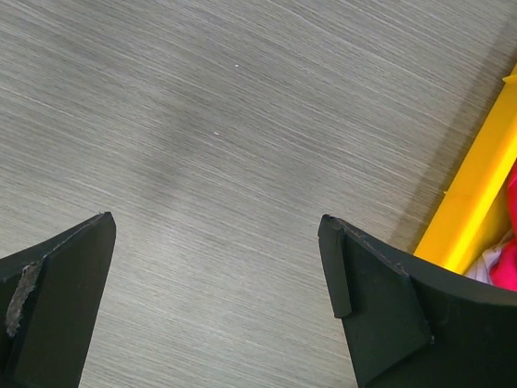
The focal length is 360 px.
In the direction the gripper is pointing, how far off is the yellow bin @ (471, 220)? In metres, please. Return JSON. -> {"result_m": 0.085}
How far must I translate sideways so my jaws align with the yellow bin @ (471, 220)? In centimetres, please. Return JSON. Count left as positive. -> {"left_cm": -20.6}
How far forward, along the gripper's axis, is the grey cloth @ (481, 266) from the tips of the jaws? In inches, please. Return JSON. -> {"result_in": 3.2}
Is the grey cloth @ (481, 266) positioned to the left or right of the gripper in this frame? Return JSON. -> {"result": "right"}
